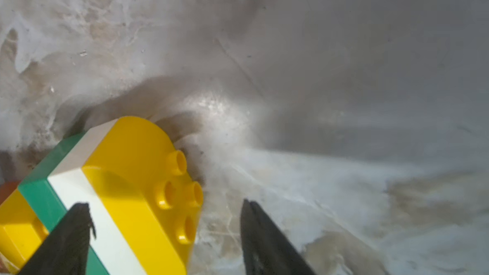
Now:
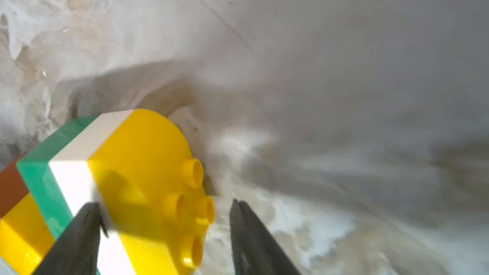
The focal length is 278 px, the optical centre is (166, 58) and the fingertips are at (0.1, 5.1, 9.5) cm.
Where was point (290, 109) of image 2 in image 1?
[286, 144]
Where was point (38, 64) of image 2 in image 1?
[47, 80]
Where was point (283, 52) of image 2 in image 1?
[286, 100]
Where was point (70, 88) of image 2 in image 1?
[79, 106]
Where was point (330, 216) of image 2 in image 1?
[305, 226]
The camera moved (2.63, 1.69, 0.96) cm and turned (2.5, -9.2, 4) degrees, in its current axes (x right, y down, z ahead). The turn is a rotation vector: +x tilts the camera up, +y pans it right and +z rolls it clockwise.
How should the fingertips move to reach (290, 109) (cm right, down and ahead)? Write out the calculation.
Match in image 1: (286, 144)
Lens distortion: small
With the camera's turn undone = (286, 144) rotated by (-2.5, 9.2, -4) degrees = (353, 155)
Shift in x = 353 − 290 = 63 px
Pixels from centre = 353 − 166 = 187 px
Depth = (focal length × move right − pixels from centre × move ahead) ÷ shift = (278 × 2.63 − 187 × 0.96) ÷ 63 = (731.14 − 179.52) ÷ 63 = 551.62 ÷ 63 = 8.8 cm
Right of the camera = (x − centre x) × depth ÷ focal length = (290 − 166) × 8.8 ÷ 278 = 3.9 cm
Down from the camera = (y − centre y) × depth ÷ focal length = (109 − 58) × 8.8 ÷ 278 = 1.6 cm
Offset = (right, down, depth) − fingertips = (3.9, 1.6, 8.8) − (0.1, 5.1, 9.5) = (3.8, -3.5, -0.7) cm
Is that point where the fingertips would close? no
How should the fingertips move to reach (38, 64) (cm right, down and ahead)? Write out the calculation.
Match in image 1: (47, 80)
Lens distortion: small
With the camera's turn undone = (47, 80) rotated by (-2.5, 9.2, -4) degrees = (98, 97)
Shift in x = 98 − 38 = 60 px
Pixels from centre = 98 − 166 = -68 px
Depth = (focal length × move right − pixels from centre × move ahead) ÷ shift = (278 × 2.63 − (-68) × 0.96) ÷ 60 = (731.14 − (-65.28)) ÷ 60 = 796.42 ÷ 60 = 13.3 cm
Right of the camera = (x − centre x) × depth ÷ focal length = (38 − 166) × 13.3 ÷ 278 = -6.1 cm
Down from the camera = (y − centre y) × depth ÷ focal length = (64 − 58) × 13.3 ÷ 278 = 0.3 cm
Offset = (right, down, depth) − fingertips = (-6.1, 0.3, 13.3) − (0.1, 5.1, 9.5) = (-6.2, -4.8, 3.8) cm
Is that point where the fingertips would close? no
